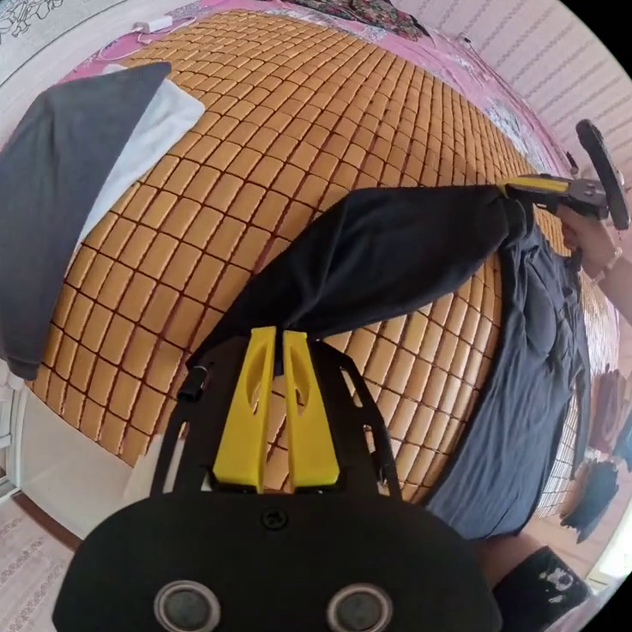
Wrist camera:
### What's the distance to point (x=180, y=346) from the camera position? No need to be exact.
7 inches

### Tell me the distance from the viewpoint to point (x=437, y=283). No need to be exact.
10 inches

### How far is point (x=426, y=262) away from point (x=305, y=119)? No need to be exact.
9 inches

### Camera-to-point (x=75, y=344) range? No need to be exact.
6 inches

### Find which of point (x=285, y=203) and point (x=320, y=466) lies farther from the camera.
Point (x=285, y=203)

